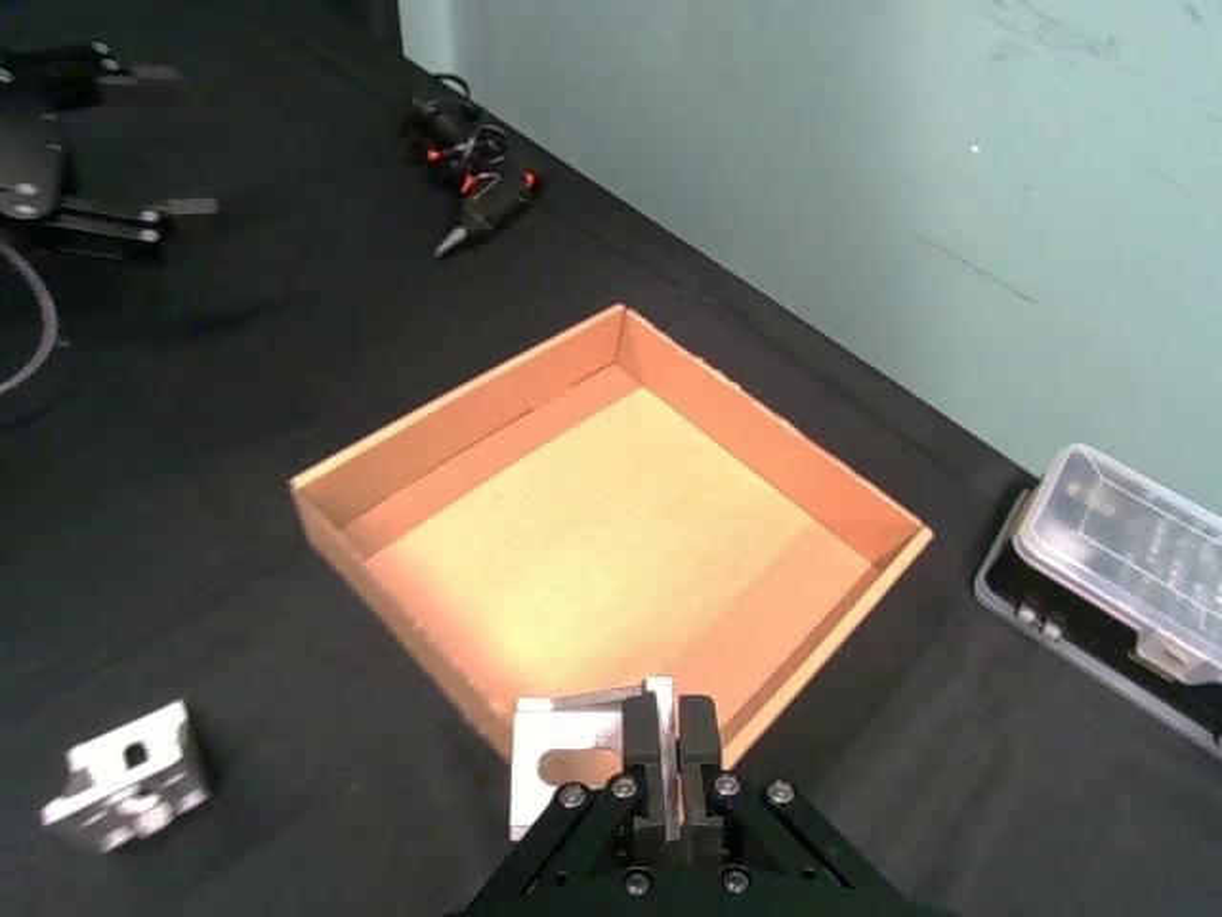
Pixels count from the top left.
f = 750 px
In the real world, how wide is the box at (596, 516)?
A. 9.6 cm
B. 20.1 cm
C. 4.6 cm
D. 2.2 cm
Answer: B
